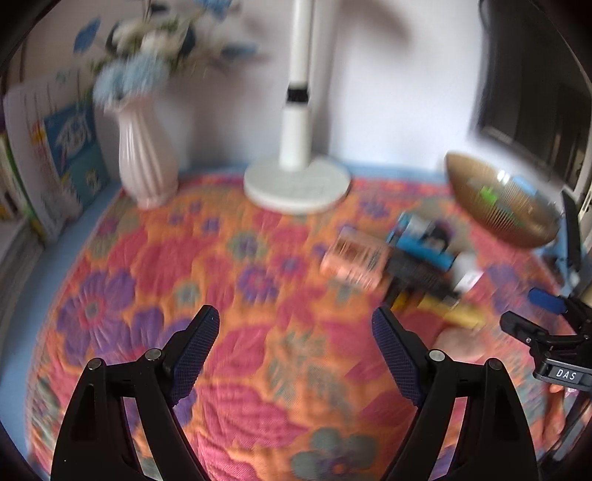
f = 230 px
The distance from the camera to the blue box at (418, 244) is 21.6 cm.
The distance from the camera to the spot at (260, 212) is 27.3 cm.
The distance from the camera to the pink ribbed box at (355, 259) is 19.8 cm.
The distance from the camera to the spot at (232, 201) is 28.6 cm.
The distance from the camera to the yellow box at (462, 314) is 16.3 cm.
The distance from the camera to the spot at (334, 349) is 15.8 cm.
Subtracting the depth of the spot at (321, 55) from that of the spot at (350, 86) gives 4.3 cm.
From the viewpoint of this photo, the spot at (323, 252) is 23.0 cm away.
